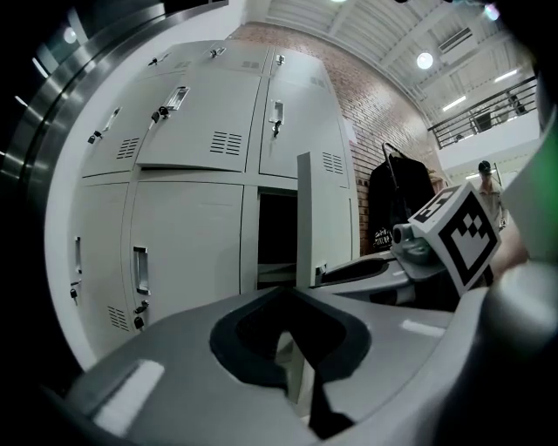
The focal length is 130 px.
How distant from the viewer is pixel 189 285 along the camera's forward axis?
0.736ft

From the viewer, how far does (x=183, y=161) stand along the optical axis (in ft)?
0.77

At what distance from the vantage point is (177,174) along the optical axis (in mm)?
240

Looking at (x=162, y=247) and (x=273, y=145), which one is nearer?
(x=162, y=247)

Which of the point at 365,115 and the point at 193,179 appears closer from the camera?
the point at 193,179

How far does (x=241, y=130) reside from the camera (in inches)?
11.23

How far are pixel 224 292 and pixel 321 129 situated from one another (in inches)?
20.36

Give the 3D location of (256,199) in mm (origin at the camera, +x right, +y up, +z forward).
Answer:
(-52, 50, 284)

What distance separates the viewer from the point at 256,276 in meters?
0.27

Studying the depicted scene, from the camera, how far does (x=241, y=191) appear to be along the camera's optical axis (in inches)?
10.86

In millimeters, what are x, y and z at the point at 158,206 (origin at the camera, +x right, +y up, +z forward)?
(-262, 34, 222)

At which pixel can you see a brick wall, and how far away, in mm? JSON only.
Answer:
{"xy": [367, 114], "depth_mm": 1087}

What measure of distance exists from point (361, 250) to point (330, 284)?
91.1 cm

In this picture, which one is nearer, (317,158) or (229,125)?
(229,125)

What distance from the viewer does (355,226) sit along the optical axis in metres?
0.35

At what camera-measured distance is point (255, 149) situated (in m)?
0.29

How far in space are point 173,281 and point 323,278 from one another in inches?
11.37

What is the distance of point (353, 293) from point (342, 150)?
420mm
